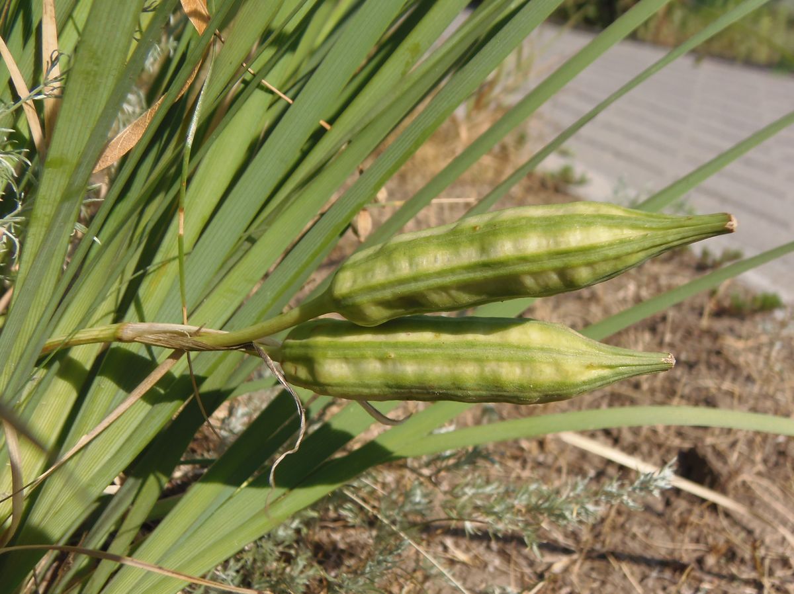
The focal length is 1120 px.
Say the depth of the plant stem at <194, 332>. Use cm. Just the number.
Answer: 18.9
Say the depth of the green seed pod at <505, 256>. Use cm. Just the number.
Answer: 16.7
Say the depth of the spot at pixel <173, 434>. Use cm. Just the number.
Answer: 24.0
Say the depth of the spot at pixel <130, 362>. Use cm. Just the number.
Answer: 22.2
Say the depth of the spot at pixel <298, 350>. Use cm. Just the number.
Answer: 18.4
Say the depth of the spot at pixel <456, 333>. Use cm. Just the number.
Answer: 17.7
